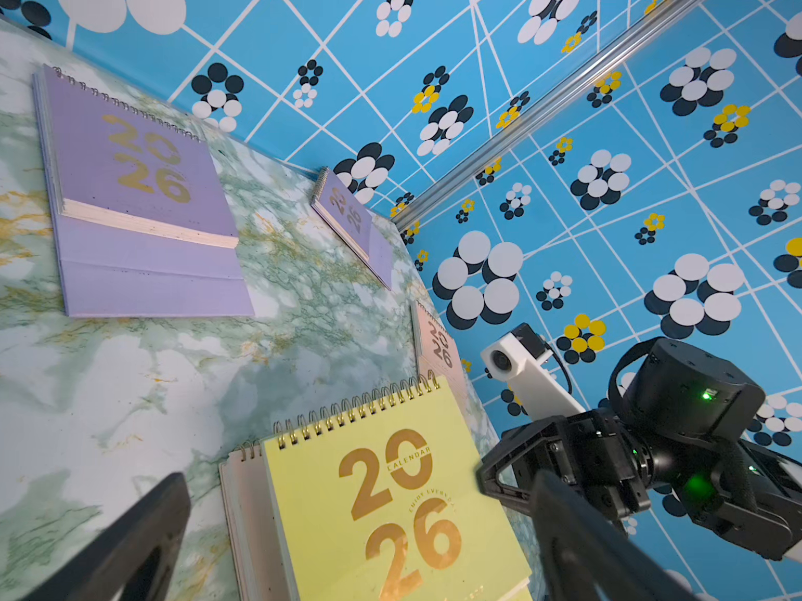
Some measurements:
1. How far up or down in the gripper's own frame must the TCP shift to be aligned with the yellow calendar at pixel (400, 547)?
14.6 cm down
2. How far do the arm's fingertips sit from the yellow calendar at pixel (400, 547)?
16.3 cm
